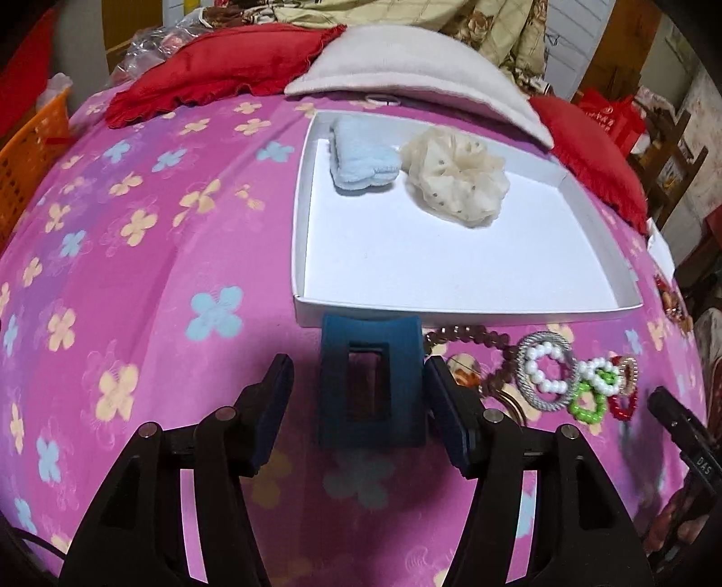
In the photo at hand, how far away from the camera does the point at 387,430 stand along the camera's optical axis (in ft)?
0.345

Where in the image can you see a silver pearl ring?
[546, 375]

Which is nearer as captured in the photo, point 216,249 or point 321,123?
point 216,249

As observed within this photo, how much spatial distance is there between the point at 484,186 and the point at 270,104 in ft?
0.935

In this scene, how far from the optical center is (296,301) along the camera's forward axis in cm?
12.8

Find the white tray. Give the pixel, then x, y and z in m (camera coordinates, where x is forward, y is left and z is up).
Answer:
(451, 316), at (0.143, -0.051, -0.011)

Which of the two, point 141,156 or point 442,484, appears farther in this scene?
point 141,156

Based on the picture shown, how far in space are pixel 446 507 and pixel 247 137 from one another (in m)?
0.350

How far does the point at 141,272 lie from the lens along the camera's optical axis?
15.3 centimetres

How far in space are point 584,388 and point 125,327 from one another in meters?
0.327

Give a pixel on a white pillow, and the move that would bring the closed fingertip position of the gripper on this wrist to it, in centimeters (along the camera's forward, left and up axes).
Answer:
(397,68), offset (15.3, -5.6, 34.5)

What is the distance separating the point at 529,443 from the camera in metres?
0.062

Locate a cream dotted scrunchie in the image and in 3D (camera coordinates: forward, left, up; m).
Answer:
(456, 181), at (0.197, -0.078, 0.090)

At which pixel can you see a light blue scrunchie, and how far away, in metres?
(361, 158), 0.185 metres

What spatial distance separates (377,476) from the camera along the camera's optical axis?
0.393 ft

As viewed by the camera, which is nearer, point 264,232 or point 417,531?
point 417,531

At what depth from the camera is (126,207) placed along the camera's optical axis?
0.179 metres

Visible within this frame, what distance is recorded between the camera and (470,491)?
11.8 cm

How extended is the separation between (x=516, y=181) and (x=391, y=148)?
181 mm

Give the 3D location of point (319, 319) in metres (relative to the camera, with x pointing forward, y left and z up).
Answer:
(0.141, 0.019, -0.012)

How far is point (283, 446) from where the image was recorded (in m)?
0.121

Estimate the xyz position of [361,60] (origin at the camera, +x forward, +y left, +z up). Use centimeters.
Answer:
(27.9, -0.6, 32.1)
